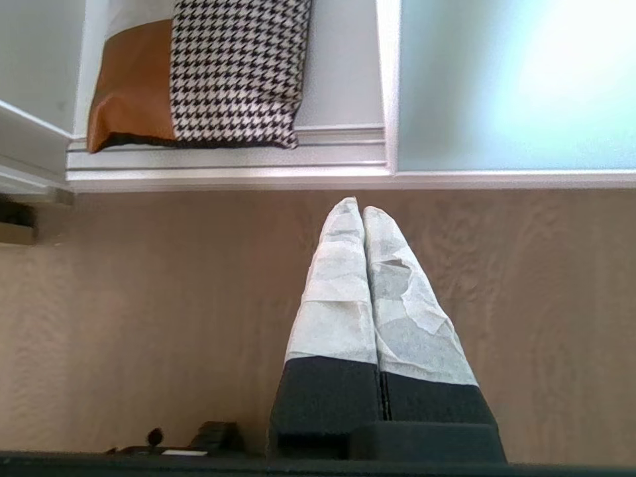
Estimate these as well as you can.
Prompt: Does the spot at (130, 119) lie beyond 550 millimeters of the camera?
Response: yes

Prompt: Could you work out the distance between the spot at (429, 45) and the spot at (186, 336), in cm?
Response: 75.3

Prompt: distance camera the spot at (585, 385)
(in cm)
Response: 78.8

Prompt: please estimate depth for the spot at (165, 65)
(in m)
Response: 0.744

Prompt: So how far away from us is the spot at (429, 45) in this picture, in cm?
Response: 37.5

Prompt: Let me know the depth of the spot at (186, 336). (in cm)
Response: 90.7

